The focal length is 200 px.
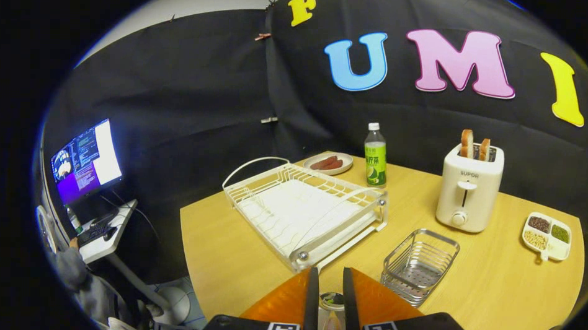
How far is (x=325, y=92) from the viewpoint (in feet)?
3.021

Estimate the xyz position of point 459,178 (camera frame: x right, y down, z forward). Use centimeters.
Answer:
(28.9, 1.6, 27.2)

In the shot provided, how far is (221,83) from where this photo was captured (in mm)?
1006

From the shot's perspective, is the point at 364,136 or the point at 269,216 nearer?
the point at 269,216

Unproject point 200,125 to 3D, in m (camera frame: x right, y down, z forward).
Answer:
(-0.509, -0.251, 1.000)

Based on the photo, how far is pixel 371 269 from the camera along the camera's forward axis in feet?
0.920

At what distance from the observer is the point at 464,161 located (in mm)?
276

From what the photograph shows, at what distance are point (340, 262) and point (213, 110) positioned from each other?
3.393ft

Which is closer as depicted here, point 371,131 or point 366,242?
point 366,242

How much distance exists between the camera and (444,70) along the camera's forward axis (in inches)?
18.14

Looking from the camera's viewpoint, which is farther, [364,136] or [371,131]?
[364,136]

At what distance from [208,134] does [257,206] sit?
66.7 cm

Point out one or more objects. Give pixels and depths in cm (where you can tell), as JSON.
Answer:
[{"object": "wire basket", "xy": [420, 264]}, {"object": "counter", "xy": [489, 282], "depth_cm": 14.9}, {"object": "dish rack", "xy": [303, 207], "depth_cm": 52.3}]

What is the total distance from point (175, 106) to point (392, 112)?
103.0 cm

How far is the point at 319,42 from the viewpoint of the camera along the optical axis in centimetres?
82.0

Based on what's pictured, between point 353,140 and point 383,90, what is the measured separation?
12.31 inches

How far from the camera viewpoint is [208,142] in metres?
1.038

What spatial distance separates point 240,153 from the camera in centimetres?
114.4
